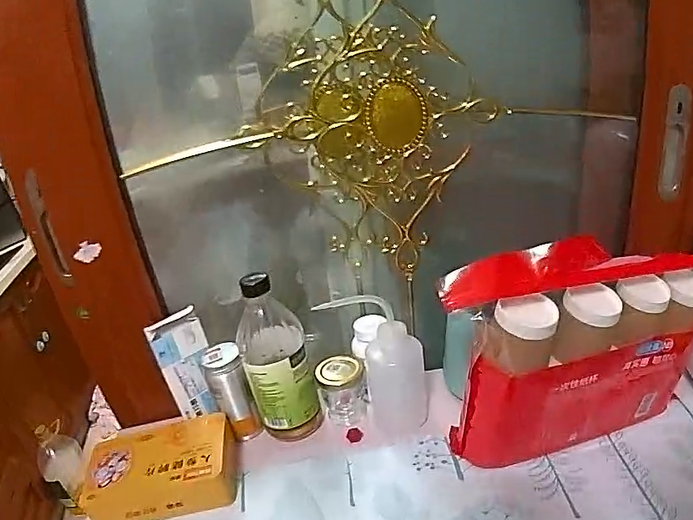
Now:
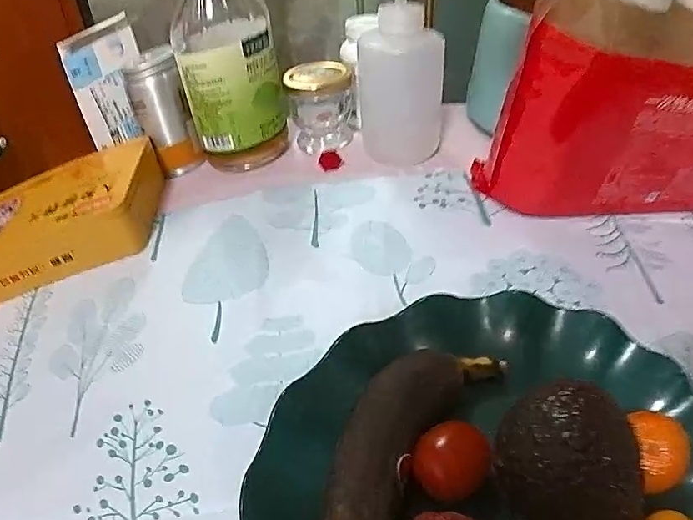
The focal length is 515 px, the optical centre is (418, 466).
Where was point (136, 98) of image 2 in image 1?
[214, 386]
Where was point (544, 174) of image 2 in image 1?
[494, 444]
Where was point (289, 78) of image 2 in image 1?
[320, 373]
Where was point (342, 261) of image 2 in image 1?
[371, 515]
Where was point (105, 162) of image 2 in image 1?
[197, 433]
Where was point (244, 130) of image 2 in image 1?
[294, 416]
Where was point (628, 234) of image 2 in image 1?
[557, 468]
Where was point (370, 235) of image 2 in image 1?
[386, 495]
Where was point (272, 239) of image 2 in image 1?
[323, 500]
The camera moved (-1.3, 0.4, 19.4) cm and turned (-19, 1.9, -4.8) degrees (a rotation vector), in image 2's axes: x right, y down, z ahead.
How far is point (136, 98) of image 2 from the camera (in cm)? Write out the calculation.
Match in image 1: (214, 386)
Lens distortion: too large to triangulate
Depth by eye ≈ 27.4 cm
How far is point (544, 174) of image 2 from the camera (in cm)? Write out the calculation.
Match in image 1: (494, 444)
Lens distortion: too large to triangulate
Depth by eye ≈ 28.3 cm
